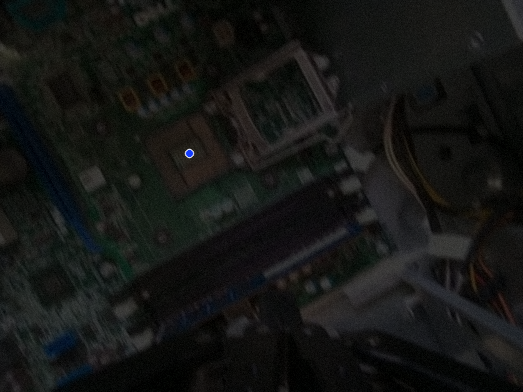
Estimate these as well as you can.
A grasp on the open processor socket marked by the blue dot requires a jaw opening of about 0.039 meters.
